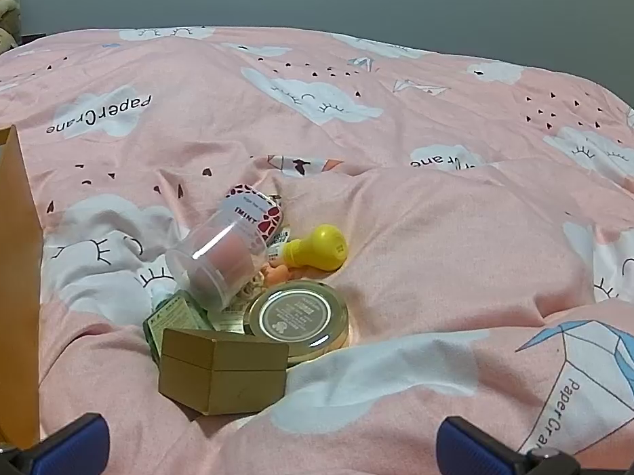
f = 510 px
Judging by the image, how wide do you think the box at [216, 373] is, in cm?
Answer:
4.6 centimetres.
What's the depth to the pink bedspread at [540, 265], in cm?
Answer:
34.4 centimetres.
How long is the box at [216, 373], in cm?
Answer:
7.8 centimetres.
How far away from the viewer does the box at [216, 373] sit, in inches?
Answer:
10.9 inches.
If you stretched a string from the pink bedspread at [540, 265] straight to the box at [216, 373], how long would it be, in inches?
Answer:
9.8 inches.
